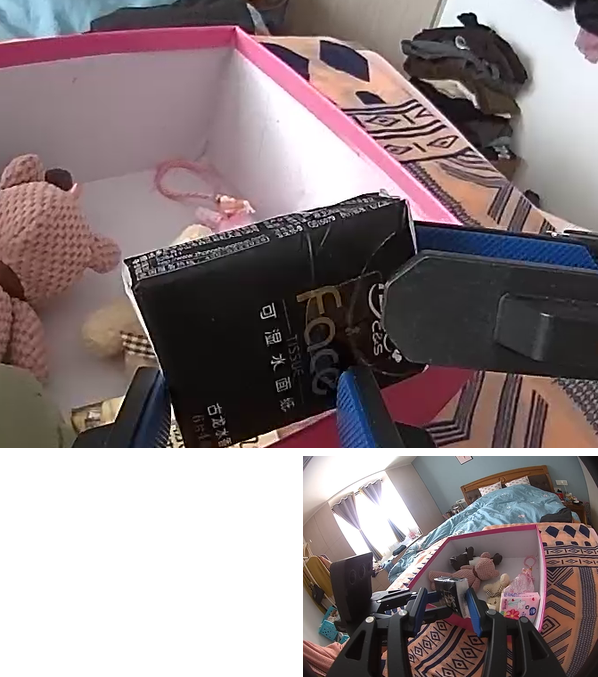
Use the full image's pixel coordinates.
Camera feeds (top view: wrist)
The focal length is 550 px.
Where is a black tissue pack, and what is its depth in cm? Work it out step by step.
Position in the image: (272, 317)
Endpoints: (260, 220), (317, 414)
Apparent span = √((317 − 260)² + (414 − 220)²) = 202 px
Physical span ≈ 4.7 cm
Distance = focal length × physical span / apparent span = 550 × 4.7 / 202 = 12.8 cm
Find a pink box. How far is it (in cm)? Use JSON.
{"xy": [41, 51], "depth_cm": 25.5}
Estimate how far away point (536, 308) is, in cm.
8.1
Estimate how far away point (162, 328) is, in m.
0.12
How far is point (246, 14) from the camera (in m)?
0.75
